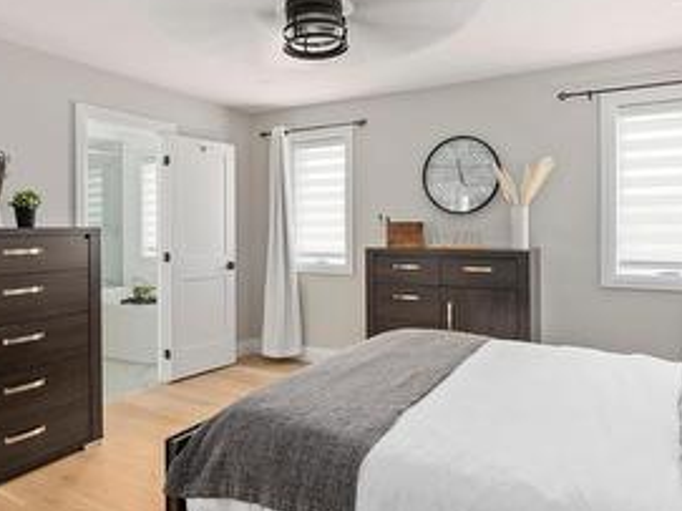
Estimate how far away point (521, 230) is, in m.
3.775
